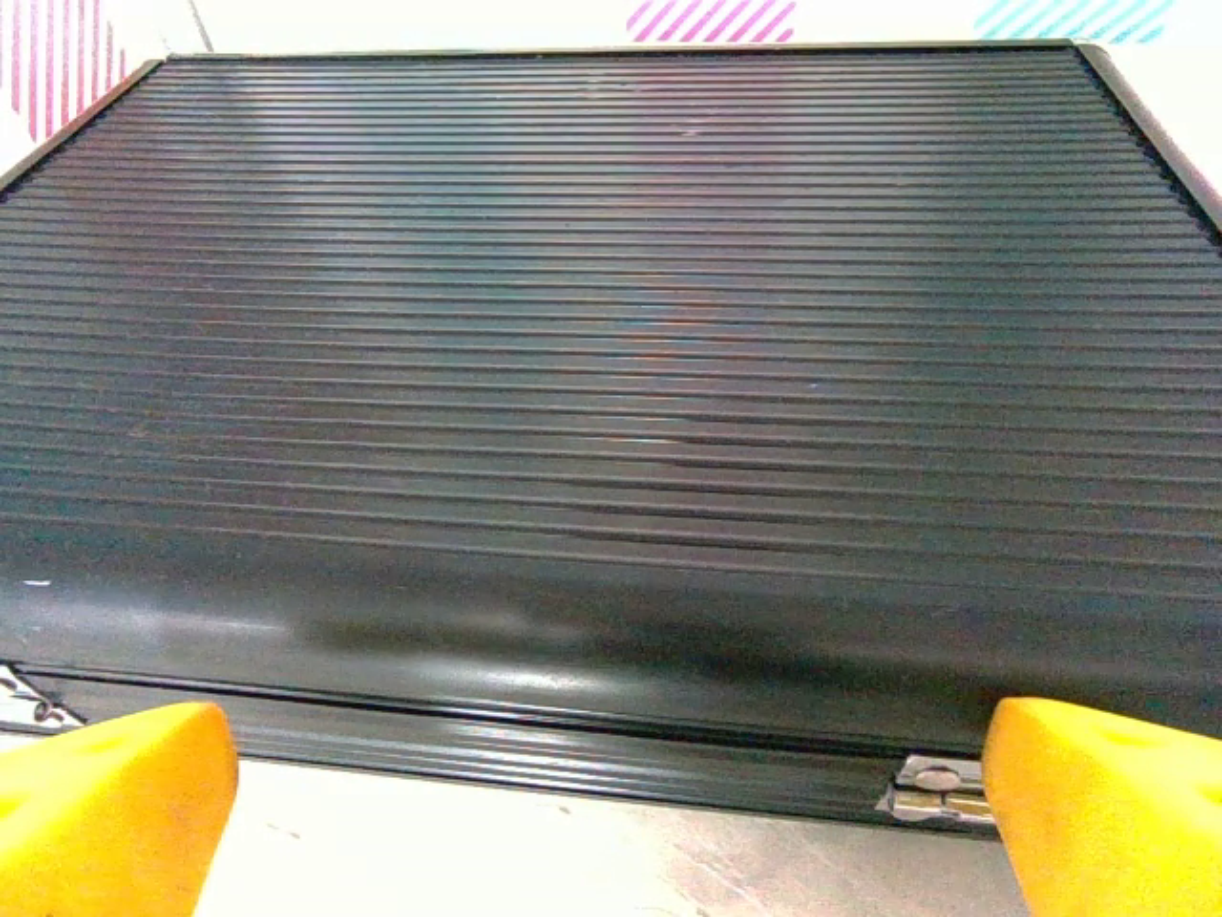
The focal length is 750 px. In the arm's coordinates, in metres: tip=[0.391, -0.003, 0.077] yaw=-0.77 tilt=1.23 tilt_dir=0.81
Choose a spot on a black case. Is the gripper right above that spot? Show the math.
Black case: pixel (611, 344)
Spot straight below the gripper: (616, 882)
Error right in the image ~ 0.002 m
Error up in the image ~ 0.069 m
Image right, in the arm's axes = (cos(yaw), sin(yaw)) = (cos(-0.77), sin(-0.77)) = (0.718, -0.696)
Image up, in the arm's axes = (-sin(yaw), cos(yaw)) = (0.696, 0.718)
Move = error right * image right + error up * image up = 0.002 * (0.718, -0.696) + 0.069 * (0.696, 0.718) = (0.049, 0.048) m
Target = tip + move = (0.391, -0.003) + (0.049, 0.048) = (0.440, 0.045) m
Length of the move = sqrt(0.049**2 + 0.048**2) = 0.069 m
Lined up (within 0.02 m)? 0.069 >= 0.02, so no
